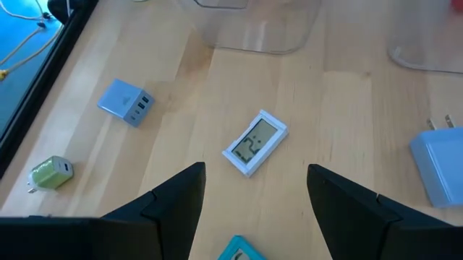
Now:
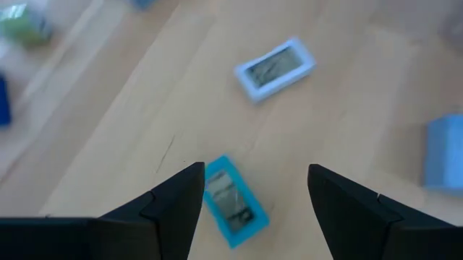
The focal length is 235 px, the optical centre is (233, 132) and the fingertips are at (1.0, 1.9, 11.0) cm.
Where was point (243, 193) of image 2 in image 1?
out of view
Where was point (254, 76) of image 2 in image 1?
[240, 154]
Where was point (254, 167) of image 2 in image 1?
[267, 237]
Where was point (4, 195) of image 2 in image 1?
out of view
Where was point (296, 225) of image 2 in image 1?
out of view
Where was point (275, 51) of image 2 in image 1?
[251, 126]
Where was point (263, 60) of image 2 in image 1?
[243, 137]
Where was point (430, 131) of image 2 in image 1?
[413, 150]
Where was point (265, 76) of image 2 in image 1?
[249, 151]
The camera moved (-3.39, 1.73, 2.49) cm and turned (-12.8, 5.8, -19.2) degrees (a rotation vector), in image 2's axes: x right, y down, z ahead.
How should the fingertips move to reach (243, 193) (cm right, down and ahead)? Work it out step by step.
Same point in image 1: out of view, so can't triangulate
Depth by eye ≈ 18.1 cm
Right of the camera = (x - centre x) * depth / focal length = (243 - 233) * 18.1 / 235 = 0.8 cm
Down from the camera = (y - centre y) * depth / focal length = (193 - 132) * 18.1 / 235 = 4.7 cm
Offset = (right, down, depth) - fingertips = (0.8, 4.7, 18.1) - (1.0, 1.9, 11.0) = (-0.2, 2.8, 7.1) cm
Is that point where the fingertips would close? no
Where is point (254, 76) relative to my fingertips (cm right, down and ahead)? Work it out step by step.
Same point in image 1: (240, 154)
Lens distortion: small
With the camera's turn undone = (240, 154) rotated by (12.8, -5.8, 19.2) degrees = (218, 99)
Shift in x = 218 - 254 = -36 px
Pixels from centre = 218 - 233 = -15 px
Depth = (focal length * move right - pixels from centre * move ahead) / shift = (235 * (-3.39) - (-15) * 2.49) / (-36) = (-796.65 - (-37.35)) / (-36) = -759.3 / (-36) = 21.1 cm
Right of the camera = (x - centre x) * depth / focal length = (254 - 233) * 21.1 / 235 = 1.9 cm
Down from the camera = (y - centre y) * depth / focal length = (76 - 132) * 21.1 / 235 = -5.0 cm
Offset = (right, down, depth) - fingertips = (1.9, -5.0, 21.1) - (1.0, 1.9, 11.0) = (0.9, -6.9, 10.1) cm
Is that point where the fingertips would close? no
